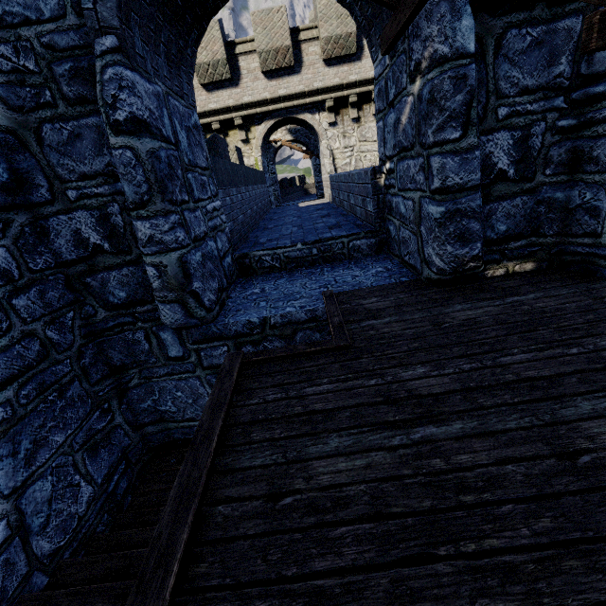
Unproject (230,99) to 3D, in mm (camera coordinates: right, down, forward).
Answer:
(-3033, -8505, 12688)

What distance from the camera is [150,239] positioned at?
326 cm

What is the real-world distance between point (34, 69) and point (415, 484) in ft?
15.3

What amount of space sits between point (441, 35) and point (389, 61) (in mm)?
1365

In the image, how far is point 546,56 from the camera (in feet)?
9.68

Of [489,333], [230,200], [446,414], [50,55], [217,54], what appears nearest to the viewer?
[446,414]

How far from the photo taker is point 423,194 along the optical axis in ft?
11.5

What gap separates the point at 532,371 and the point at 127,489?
493cm

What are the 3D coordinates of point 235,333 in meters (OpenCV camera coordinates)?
(-0.89, 0.41, 4.00)

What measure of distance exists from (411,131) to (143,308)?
12.8 ft

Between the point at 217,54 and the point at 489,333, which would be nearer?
the point at 489,333

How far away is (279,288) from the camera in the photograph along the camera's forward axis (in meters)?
4.81

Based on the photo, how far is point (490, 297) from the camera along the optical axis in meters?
3.27

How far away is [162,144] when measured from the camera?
3250mm

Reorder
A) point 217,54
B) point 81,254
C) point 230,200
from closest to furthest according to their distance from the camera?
1. point 81,254
2. point 230,200
3. point 217,54

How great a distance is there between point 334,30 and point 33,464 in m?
15.2

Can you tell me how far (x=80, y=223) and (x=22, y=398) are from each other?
74.8 inches

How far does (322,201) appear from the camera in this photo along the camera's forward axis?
1368 cm

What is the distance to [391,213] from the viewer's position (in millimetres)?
4895

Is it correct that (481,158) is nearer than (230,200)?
Yes

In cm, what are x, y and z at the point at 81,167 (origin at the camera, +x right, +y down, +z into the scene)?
(-235, -145, 322)

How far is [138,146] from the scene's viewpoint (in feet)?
9.67

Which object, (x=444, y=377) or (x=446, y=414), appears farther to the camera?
(x=444, y=377)
